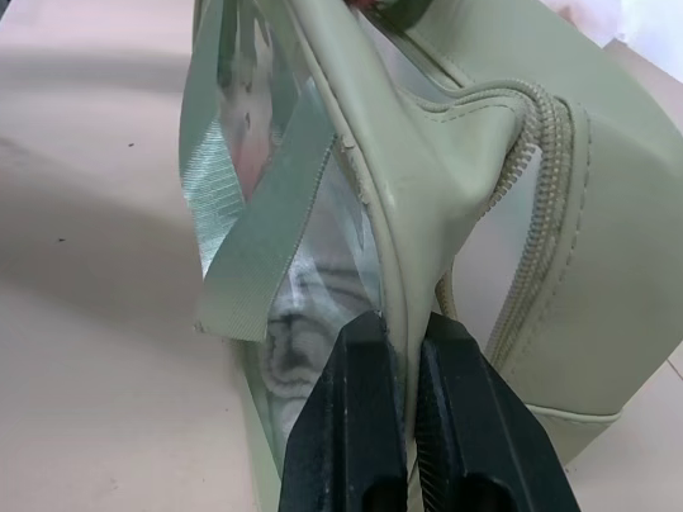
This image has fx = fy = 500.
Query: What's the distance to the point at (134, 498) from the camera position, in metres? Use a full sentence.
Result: The estimated depth of the point at (134, 498) from the camera is 0.167 meters.
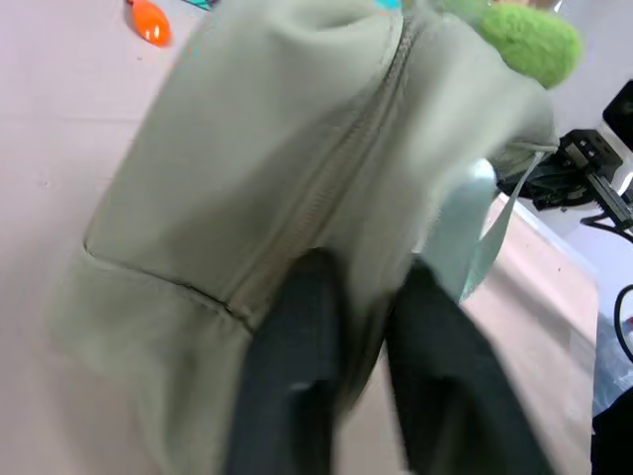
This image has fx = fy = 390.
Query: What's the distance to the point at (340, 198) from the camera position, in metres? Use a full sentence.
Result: The estimated depth of the point at (340, 198) from the camera is 0.094 meters.
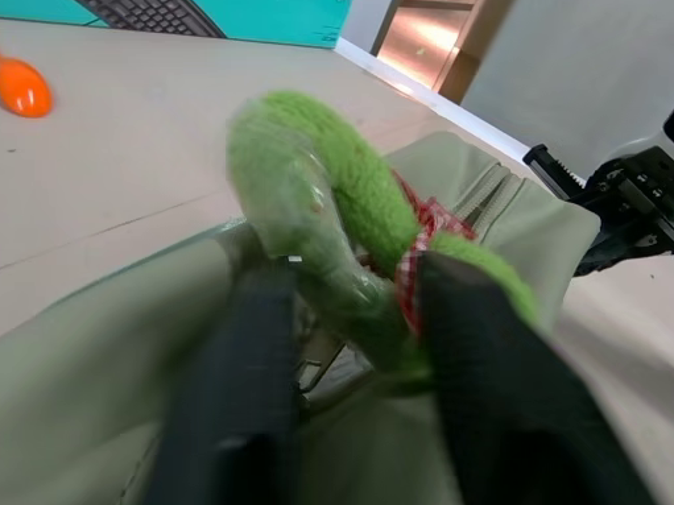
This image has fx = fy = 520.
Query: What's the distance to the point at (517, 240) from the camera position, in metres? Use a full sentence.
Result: The estimated depth of the point at (517, 240) from the camera is 0.171 meters.
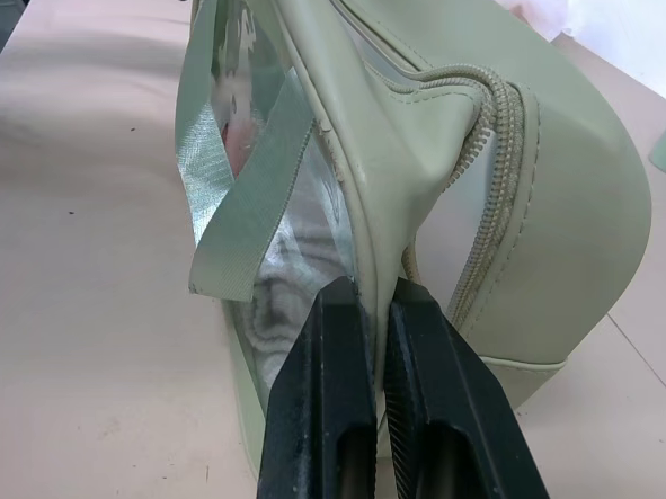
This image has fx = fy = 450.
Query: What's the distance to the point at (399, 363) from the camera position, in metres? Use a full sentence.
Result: The estimated depth of the point at (399, 363) from the camera is 0.070 meters.
